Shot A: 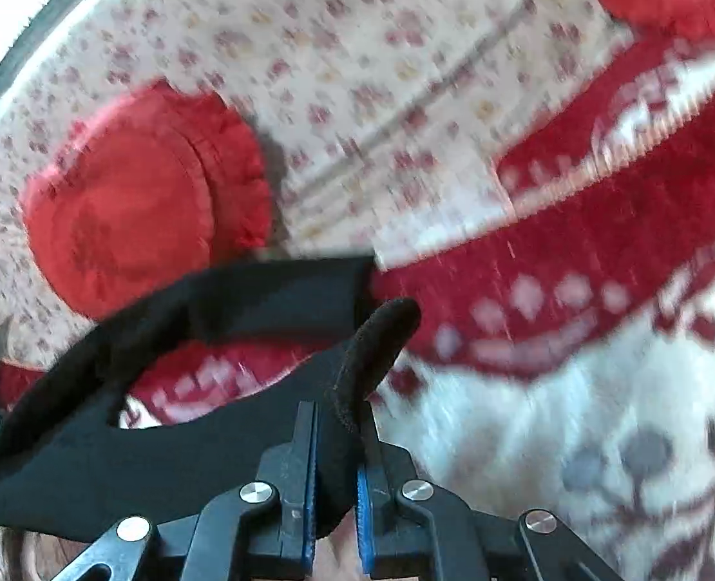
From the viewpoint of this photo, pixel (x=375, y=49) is 43.3 centimetres away.
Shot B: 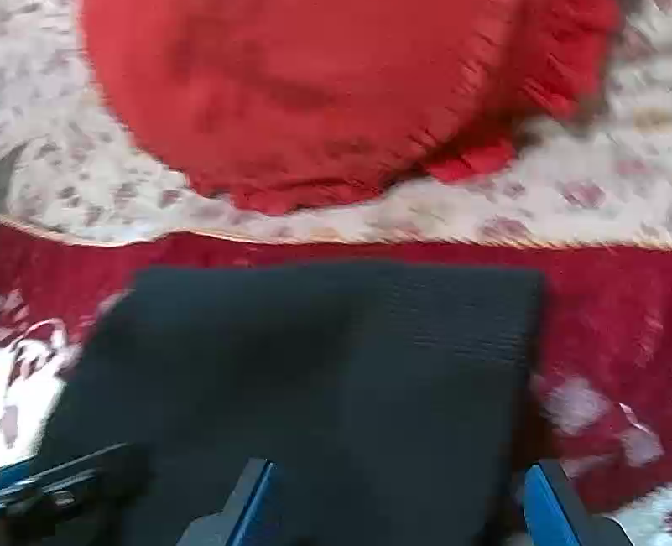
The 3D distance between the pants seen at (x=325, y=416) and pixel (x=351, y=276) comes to 4.6 centimetres.
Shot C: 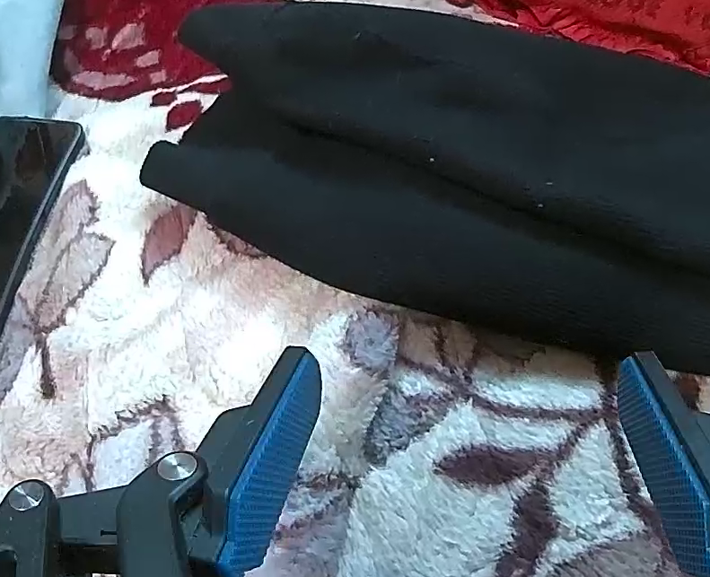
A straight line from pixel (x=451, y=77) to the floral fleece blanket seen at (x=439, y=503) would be 16.6 centimetres long.
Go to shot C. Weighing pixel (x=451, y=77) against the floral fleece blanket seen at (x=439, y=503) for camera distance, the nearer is the floral fleece blanket seen at (x=439, y=503).
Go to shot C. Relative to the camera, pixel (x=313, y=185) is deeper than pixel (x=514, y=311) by 3.3 centimetres.
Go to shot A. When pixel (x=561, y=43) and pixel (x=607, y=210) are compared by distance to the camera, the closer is pixel (x=607, y=210).
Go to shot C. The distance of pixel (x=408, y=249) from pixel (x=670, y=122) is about 12.9 centimetres.
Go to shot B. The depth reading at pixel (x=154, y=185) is 55.8 centimetres.
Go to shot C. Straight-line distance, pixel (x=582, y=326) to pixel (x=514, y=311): 2.3 centimetres.
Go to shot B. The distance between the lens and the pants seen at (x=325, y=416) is 14.8 centimetres.
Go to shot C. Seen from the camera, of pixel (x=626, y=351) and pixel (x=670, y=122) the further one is pixel (x=670, y=122).
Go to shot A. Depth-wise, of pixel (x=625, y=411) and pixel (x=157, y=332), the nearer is pixel (x=625, y=411).
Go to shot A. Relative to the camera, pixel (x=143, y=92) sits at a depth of 38.2 centimetres.
